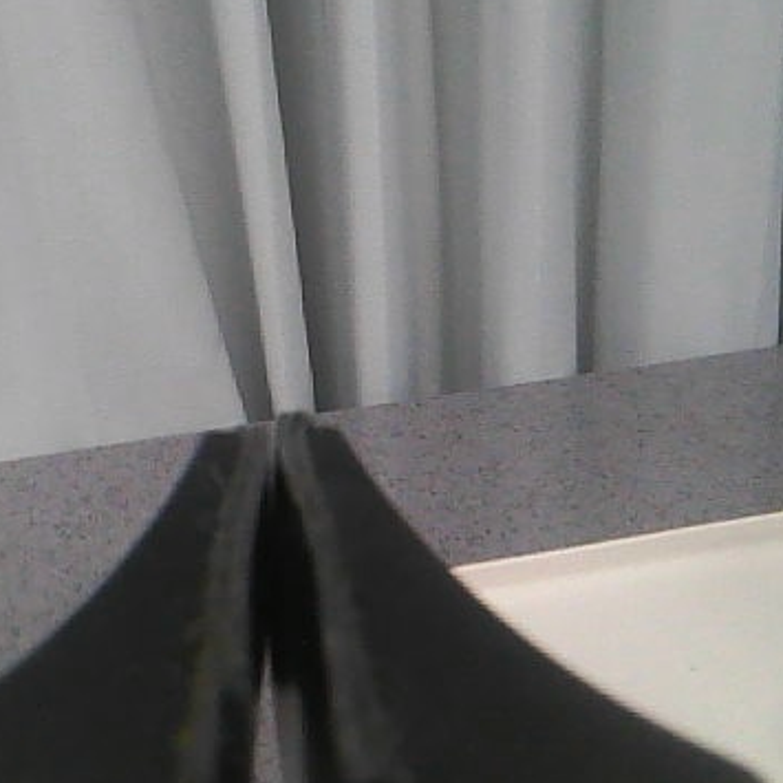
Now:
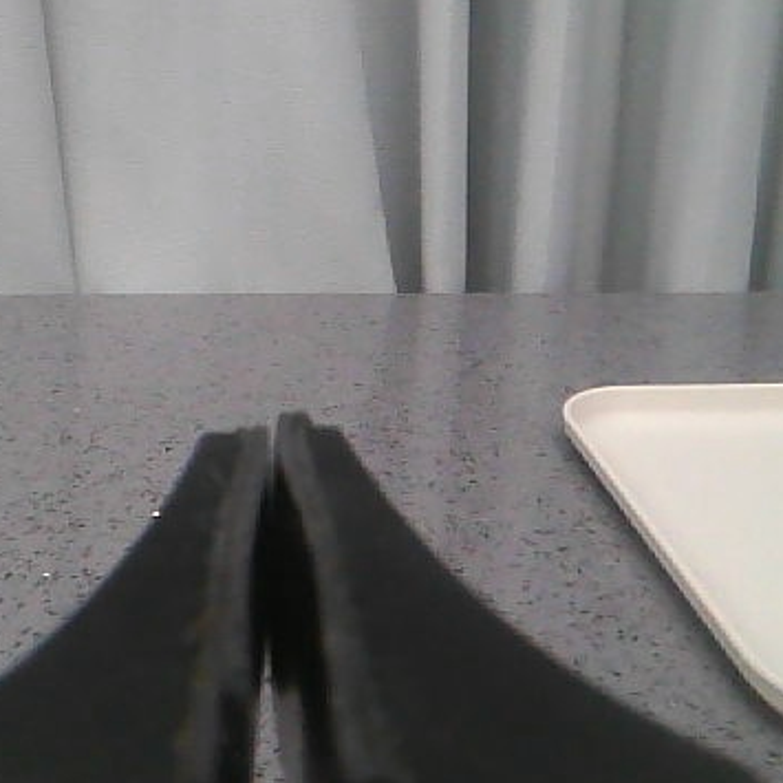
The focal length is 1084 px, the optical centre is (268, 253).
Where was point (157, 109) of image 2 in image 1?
out of view
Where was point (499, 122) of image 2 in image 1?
[329, 245]
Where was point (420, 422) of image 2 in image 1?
hidden
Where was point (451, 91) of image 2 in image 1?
[278, 227]
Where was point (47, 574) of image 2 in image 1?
out of view
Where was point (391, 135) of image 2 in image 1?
[224, 272]
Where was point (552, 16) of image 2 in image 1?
[368, 146]
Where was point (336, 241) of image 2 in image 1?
[181, 385]
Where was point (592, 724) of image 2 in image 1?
on the gripper
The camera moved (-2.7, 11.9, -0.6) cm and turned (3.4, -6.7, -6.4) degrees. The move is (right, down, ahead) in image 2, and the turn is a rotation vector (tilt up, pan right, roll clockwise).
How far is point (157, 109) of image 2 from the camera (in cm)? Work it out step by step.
Same point in image 1: out of view, so can't triangulate
Estimated depth ≈ 61.9 cm
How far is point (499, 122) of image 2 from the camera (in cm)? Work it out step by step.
Same point in image 1: (329, 245)
Lens distortion: small
Without the rotation = (329, 245) rotated by (-3.4, 6.7, 6.4) degrees = (454, 324)
Shift in y = 324 - 122 = 202 px
Pixels from centre = 324 - 253 = 71 px
Depth = (focal length · move down - pixels from centre · move ahead) / shift = (1084 · 11.9 - 71 · (-0.6)) / 202 = (12899.6 - (-42.6)) / 202 = 12942.2 / 202 = 64.1 cm
